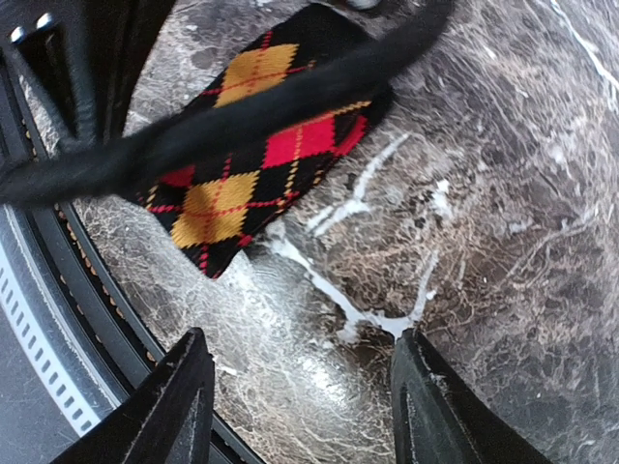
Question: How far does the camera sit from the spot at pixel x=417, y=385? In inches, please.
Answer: 2.5

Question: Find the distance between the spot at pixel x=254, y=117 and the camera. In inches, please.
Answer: 6.1

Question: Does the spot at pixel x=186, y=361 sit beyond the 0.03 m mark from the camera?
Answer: Yes

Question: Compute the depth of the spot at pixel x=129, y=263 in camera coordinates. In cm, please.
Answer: 17.9

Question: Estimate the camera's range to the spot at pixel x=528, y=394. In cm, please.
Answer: 14.4

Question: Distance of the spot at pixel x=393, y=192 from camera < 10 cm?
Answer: No

